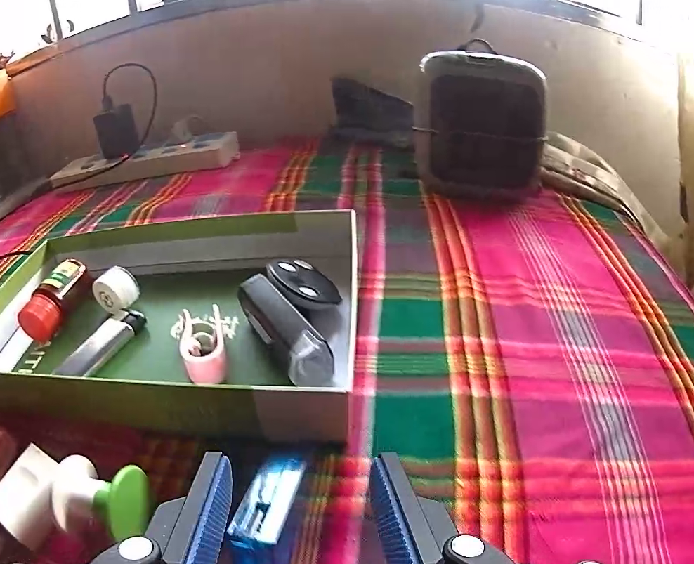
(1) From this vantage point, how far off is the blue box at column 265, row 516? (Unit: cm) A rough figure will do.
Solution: Looks like 12 centimeters.
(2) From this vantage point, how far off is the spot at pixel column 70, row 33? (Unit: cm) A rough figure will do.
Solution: Looks like 49 centimeters.
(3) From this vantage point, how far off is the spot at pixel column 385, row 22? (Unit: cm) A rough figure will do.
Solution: Looks like 47 centimeters.
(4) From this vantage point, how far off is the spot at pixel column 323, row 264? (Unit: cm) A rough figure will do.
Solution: Looks like 28 centimeters.
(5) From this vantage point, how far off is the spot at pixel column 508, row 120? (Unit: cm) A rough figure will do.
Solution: Looks like 33 centimeters.
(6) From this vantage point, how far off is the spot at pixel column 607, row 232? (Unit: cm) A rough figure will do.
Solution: Looks like 35 centimeters.
